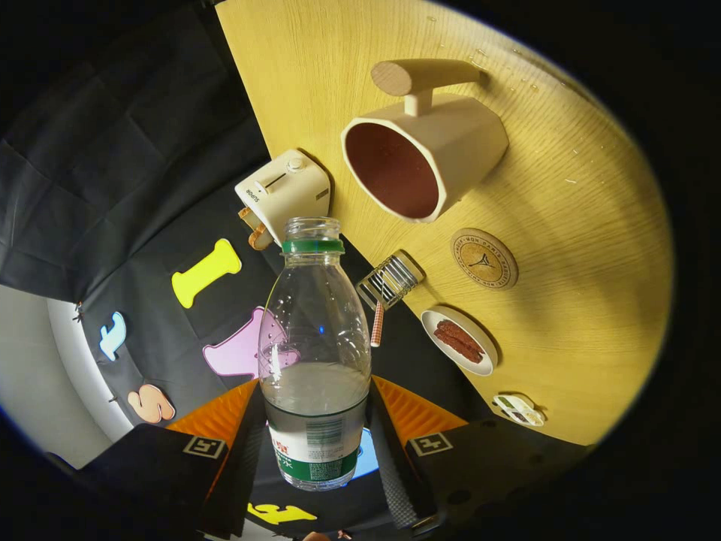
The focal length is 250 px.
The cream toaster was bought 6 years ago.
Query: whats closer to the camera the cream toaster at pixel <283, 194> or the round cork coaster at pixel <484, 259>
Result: The round cork coaster
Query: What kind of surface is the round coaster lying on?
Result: A light wooden tabletop
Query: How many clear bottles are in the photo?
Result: One
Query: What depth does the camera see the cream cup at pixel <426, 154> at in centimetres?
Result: Around 10.3 cm
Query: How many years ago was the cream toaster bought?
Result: The cream toaster was bought 6 years ago.
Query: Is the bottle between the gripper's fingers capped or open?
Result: Open, with no cap
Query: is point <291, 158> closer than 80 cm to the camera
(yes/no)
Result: Yes
